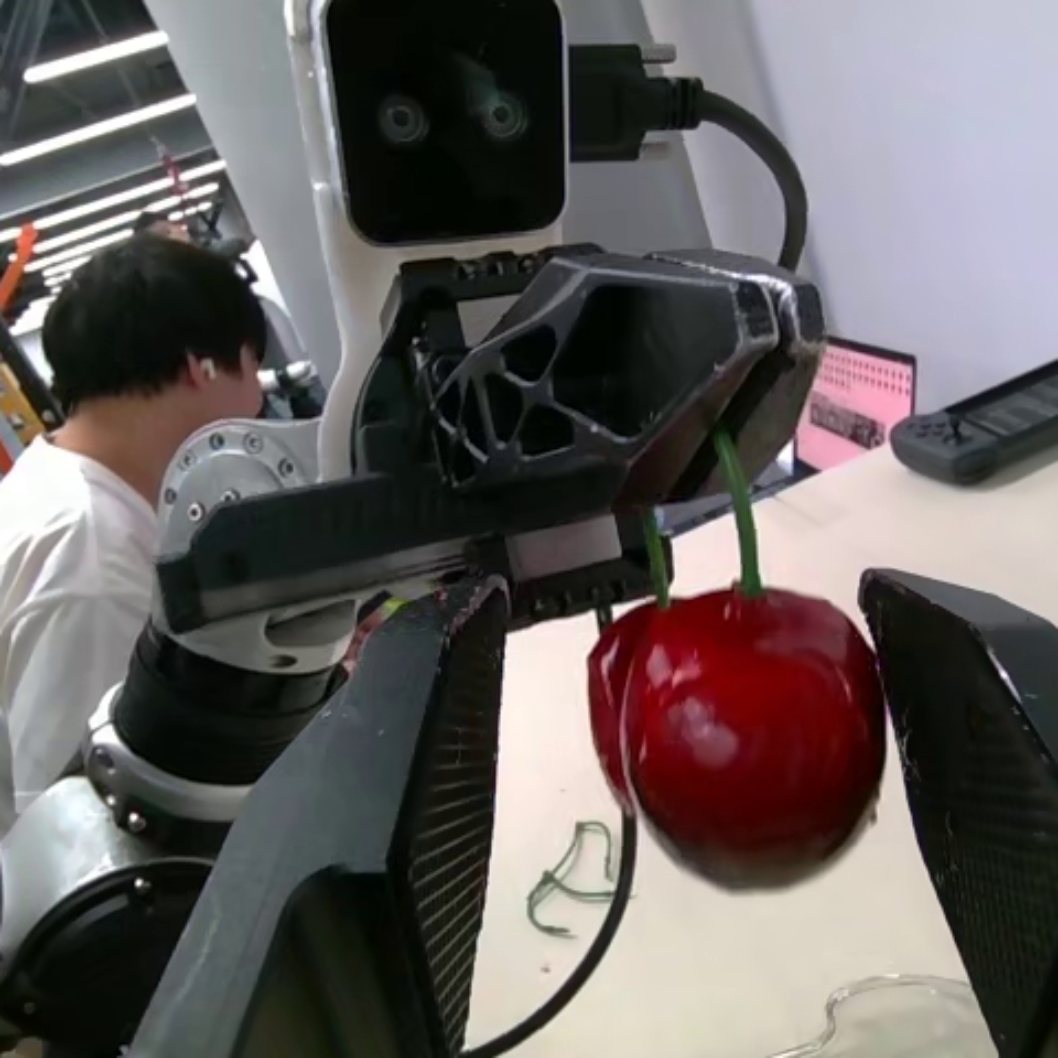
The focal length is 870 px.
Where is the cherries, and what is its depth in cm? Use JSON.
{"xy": [743, 730], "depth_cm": 8.1}
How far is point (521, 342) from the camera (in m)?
0.106
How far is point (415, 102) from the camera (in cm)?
14.4
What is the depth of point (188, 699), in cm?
24.2
